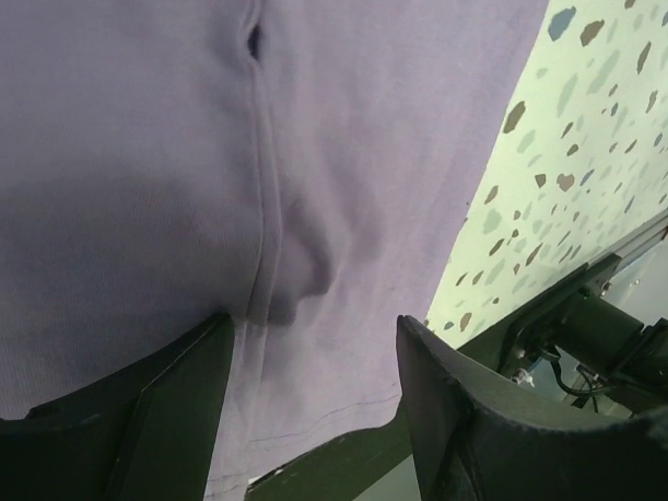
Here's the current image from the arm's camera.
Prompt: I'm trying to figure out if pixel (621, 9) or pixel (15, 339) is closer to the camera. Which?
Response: pixel (15, 339)

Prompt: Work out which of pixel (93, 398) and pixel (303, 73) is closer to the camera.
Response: pixel (93, 398)

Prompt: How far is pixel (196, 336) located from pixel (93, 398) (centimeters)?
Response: 4.2 cm

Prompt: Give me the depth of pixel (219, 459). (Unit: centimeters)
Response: 17.8 cm

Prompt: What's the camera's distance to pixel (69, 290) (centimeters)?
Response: 10.8 cm

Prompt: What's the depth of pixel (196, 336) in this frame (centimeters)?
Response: 11.8 cm

